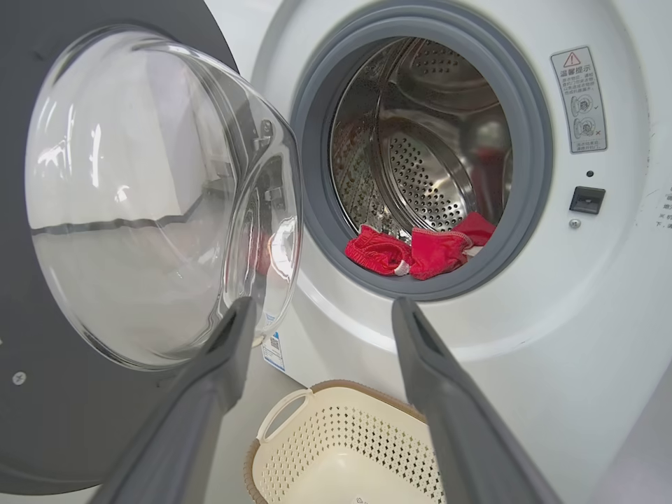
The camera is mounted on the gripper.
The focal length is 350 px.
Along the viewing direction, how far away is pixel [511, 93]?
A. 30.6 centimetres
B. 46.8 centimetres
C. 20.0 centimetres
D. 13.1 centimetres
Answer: A
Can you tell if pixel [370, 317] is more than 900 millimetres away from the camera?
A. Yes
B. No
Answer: B
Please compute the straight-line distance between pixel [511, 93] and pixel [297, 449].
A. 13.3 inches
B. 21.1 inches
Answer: B
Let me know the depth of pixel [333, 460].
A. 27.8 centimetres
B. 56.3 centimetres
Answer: B
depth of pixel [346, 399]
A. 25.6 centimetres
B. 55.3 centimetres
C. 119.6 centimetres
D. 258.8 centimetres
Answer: B
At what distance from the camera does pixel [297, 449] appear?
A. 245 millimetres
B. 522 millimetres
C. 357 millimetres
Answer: B
